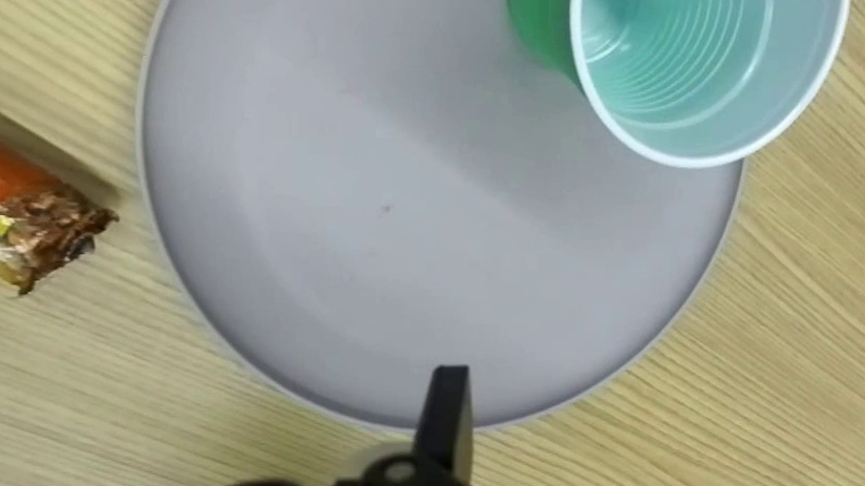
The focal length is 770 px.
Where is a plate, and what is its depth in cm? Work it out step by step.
Pixel: (413, 220)
Endpoints: (142, 182), (740, 182)
Span in pixels = 740 - 142 = 598 px
Real span ≈ 26.6 cm
Depth = focal length · real span / span in pixels = 770 · 26.6 / 598 = 34.3 cm
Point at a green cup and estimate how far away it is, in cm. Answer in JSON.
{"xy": [688, 23], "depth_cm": 29.0}
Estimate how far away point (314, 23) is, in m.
0.299
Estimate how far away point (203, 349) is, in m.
0.342
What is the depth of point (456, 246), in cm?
35.3
